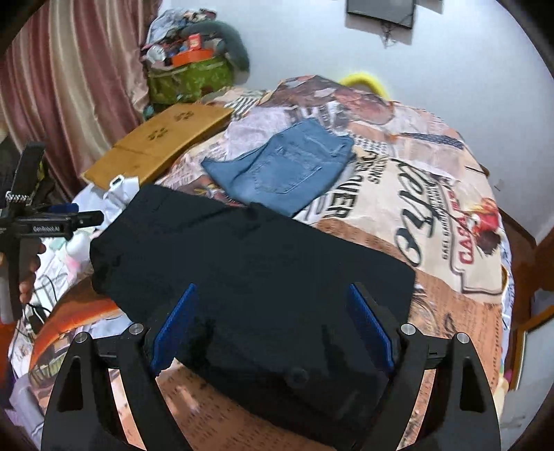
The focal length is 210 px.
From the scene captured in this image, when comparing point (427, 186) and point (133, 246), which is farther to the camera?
point (427, 186)

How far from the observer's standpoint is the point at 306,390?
129 millimetres

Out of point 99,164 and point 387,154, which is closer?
point 387,154

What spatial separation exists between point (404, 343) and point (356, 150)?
1.716 feet

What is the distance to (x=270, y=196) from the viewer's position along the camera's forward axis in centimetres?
37.9

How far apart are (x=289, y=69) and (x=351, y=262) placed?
1523 millimetres

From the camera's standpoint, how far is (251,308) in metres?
0.188

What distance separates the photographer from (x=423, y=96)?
2.904 feet

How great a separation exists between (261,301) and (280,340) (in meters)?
0.043

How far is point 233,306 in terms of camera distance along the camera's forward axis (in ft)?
0.628

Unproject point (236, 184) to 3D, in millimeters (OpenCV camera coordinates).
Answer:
(-68, -90, 413)

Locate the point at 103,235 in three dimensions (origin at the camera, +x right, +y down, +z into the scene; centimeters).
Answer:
(-30.0, 1.0, 29.8)

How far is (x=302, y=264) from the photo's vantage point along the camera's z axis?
0.223 meters

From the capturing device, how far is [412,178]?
1.106 feet

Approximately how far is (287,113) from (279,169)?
9.49 inches

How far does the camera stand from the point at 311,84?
58.8cm

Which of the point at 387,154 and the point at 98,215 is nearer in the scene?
the point at 98,215

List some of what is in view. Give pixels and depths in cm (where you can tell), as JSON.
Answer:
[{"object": "green bag", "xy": [187, 78], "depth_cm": 109.0}, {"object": "curtain", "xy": [69, 76]}, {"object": "wooden board", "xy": [159, 146], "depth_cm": 55.7}, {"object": "bed", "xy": [432, 243], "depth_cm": 26.8}, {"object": "black pants", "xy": [256, 277], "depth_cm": 21.7}]
